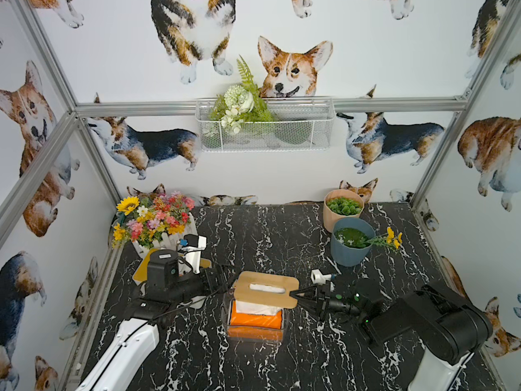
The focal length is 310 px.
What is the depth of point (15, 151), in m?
0.737
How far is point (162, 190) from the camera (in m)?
1.220
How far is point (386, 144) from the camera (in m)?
1.072
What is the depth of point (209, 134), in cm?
89.1
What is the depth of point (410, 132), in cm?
105.0
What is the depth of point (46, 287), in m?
0.803
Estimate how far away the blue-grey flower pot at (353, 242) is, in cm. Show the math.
Opposite edges: (353, 218), (353, 266)
Real span ~ 15.8 cm
Span in the image = 266 - 218 = 48 px
Distance = focal length * real span / span in the image = 310 * 15.8 / 48 = 102.0 cm
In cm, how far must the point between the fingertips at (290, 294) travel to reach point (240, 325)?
16.3
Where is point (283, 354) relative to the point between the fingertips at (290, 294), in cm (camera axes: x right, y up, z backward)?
-1.5, -17.7, -3.9
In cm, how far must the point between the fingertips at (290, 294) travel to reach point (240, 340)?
20.8
